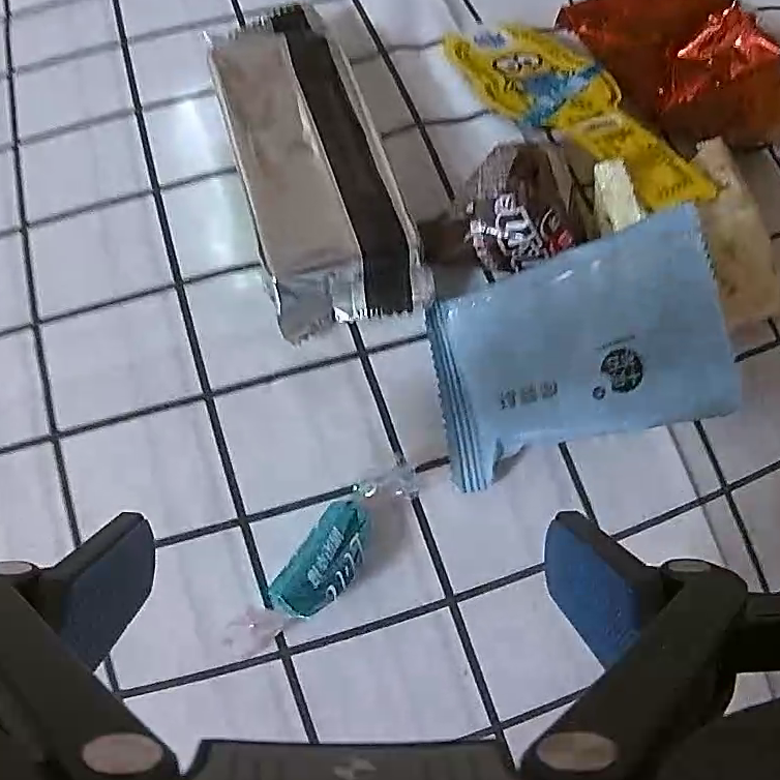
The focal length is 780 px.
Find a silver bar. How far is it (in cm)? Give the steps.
Pixel: (313, 175)
Endpoints: (245, 188), (383, 148)
Size in the image = √((383 - 245)² + (188 - 148)²) = 144 px
Actual size ≈ 4.4 cm
Distance from the camera = focal length × actual size / size in the image = 780 × 4.4 / 144 = 23.8 cm
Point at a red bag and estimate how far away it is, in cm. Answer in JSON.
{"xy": [691, 61], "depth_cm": 24.0}
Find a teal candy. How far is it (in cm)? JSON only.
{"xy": [321, 568], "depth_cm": 19.0}
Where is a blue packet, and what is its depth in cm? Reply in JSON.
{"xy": [582, 351], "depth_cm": 19.8}
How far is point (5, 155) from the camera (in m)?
0.254
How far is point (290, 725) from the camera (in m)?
0.185
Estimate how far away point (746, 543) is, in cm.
21.0
